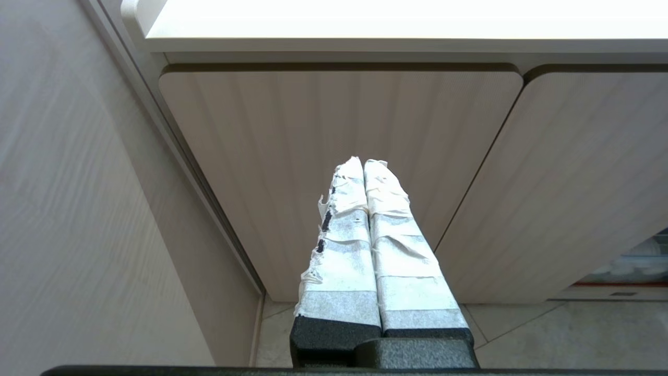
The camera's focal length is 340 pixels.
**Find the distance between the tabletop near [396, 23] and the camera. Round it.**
about 0.35m

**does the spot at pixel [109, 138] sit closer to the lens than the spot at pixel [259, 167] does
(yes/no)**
yes

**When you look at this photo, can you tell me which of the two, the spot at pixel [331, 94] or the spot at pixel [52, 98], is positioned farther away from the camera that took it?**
the spot at pixel [331, 94]

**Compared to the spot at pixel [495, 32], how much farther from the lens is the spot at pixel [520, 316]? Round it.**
about 0.74m

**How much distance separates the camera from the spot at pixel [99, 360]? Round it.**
about 0.37m

